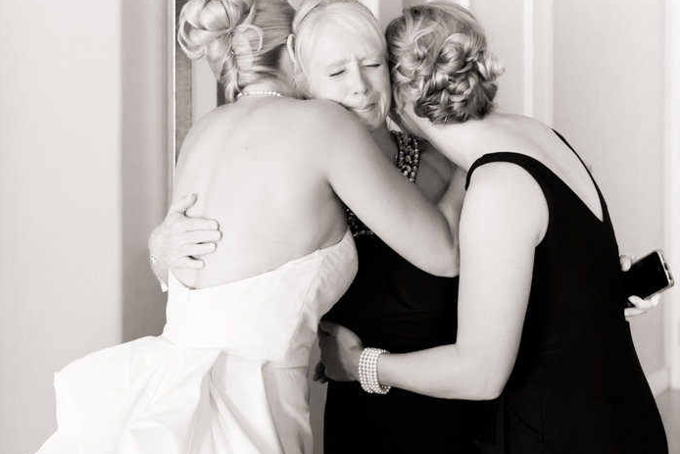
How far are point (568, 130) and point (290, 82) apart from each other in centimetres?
256

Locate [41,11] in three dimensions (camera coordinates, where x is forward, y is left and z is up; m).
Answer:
(2.12, 0.76, 0.55)

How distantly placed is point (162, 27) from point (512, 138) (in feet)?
3.53

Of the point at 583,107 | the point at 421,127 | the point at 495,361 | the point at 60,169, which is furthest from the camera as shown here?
the point at 583,107

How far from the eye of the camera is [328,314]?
1924 millimetres

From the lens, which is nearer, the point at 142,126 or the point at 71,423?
the point at 71,423

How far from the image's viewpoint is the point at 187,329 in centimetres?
165

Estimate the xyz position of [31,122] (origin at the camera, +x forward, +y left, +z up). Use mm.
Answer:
(2143, 796, 271)

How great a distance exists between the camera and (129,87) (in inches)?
82.0

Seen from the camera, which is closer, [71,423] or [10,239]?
[71,423]

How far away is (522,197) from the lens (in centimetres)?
145

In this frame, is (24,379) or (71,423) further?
(24,379)

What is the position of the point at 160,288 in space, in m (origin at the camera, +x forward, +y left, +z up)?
(2.25, 0.49, -0.17)

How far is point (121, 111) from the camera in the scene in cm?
205

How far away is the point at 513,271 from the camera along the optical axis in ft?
4.74

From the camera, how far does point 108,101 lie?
206cm

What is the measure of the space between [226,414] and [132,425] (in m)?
0.17

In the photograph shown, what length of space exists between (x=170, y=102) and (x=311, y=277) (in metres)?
0.83

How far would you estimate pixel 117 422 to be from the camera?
1.49 metres

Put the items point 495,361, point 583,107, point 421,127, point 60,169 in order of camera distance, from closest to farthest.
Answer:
point 495,361
point 421,127
point 60,169
point 583,107

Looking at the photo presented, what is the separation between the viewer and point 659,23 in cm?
482

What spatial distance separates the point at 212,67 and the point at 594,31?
2.94m

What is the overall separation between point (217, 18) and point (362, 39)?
0.31 metres
